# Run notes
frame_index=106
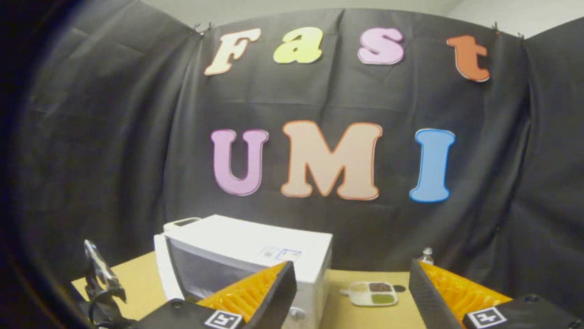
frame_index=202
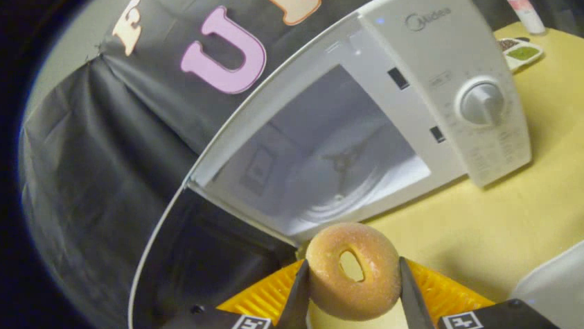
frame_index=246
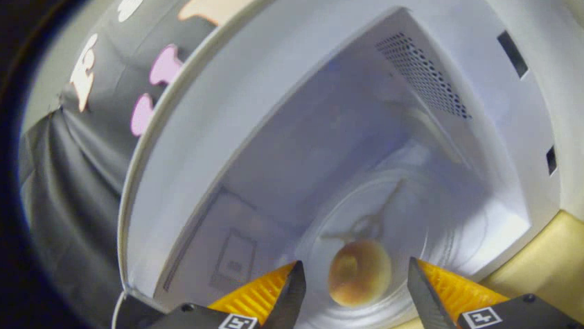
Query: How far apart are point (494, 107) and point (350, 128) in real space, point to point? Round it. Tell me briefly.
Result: Around 23 cm.
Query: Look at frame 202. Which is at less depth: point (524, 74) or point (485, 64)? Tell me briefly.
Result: Point (485, 64) sits closer.
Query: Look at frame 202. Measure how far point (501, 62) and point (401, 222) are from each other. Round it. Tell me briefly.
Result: roughly 25 cm
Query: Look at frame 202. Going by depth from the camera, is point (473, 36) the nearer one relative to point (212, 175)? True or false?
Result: True
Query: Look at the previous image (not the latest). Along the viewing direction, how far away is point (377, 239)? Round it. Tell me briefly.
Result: About 13 cm.
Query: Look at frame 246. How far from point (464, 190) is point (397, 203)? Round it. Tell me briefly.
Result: About 8 cm apart.
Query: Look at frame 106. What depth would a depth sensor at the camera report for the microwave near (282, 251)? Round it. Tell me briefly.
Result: About 50 cm.
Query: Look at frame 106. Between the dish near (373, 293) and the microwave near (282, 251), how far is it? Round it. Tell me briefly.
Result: Just about 37 cm.
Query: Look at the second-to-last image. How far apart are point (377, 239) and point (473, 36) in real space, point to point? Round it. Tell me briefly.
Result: About 17 cm.
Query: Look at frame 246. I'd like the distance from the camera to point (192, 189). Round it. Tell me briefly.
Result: Maybe 8 cm.
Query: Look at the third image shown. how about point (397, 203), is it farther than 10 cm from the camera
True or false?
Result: True
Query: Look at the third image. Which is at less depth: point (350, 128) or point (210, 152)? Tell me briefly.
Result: It's point (210, 152).
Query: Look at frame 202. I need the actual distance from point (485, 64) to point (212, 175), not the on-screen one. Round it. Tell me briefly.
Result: I'd say 33 cm.
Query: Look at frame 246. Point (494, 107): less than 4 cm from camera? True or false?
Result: False
